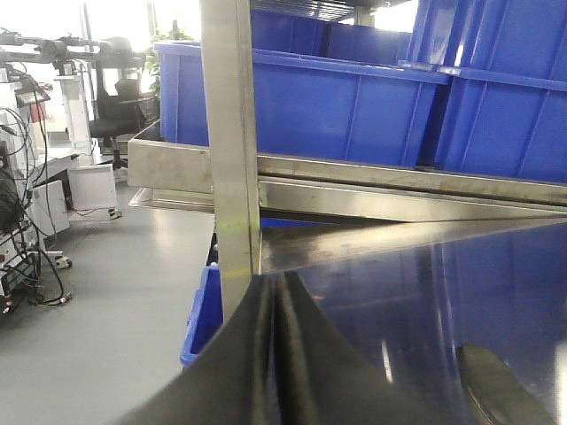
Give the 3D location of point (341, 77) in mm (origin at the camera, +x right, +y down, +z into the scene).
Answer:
(107, -185, 702)

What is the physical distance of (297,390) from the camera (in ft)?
0.235

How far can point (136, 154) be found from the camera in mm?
639

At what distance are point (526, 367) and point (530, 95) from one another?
483 millimetres

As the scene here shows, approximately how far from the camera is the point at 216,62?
1.832 feet

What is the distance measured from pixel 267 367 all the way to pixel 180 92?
2.135ft

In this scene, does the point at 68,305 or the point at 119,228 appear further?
the point at 119,228

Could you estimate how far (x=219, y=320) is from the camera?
1.077m

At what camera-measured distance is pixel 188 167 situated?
2.122 ft

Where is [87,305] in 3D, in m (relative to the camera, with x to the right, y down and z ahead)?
(-0.766, 0.459, 1.802)

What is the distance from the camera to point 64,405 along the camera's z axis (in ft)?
4.256

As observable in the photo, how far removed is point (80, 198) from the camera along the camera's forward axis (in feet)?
8.703

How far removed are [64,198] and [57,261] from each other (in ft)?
2.036

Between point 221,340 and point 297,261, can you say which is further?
point 297,261

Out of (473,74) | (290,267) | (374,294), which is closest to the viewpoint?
(374,294)

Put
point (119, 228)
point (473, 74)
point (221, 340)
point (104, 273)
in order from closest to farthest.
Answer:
point (221, 340), point (473, 74), point (104, 273), point (119, 228)

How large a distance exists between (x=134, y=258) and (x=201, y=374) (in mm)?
2232

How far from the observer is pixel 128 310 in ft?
5.770

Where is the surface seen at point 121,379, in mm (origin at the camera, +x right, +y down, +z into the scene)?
(-483, 591, 1395)

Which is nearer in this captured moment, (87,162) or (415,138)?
(415,138)

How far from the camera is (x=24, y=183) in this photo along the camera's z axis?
1.868m

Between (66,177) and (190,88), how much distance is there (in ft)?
7.333

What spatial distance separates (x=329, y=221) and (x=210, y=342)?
0.573 m
